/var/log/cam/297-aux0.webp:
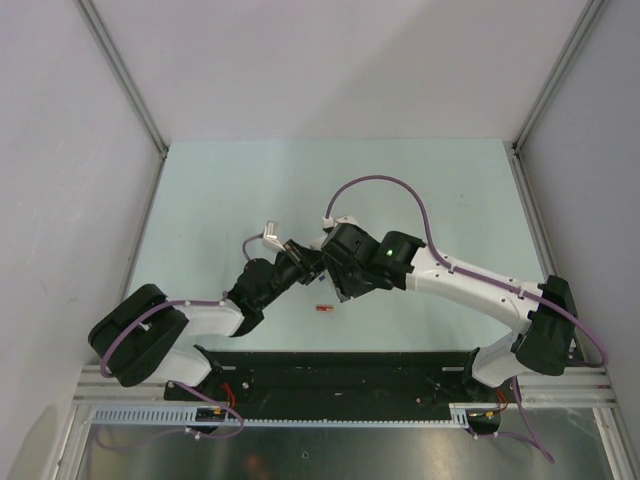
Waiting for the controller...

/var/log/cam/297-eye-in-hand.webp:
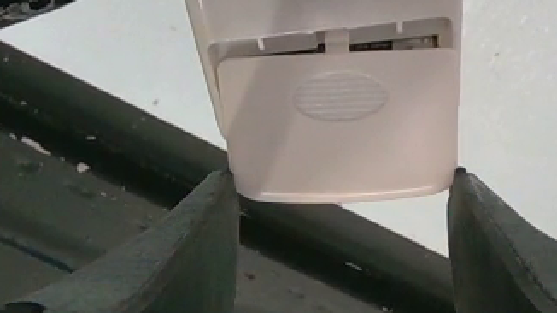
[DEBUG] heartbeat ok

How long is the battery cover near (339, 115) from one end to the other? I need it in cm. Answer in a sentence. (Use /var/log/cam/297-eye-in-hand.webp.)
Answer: That's around 4.9 cm.
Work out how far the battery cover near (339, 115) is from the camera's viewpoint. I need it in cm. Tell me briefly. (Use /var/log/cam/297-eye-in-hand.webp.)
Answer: Estimated at 14.1 cm.
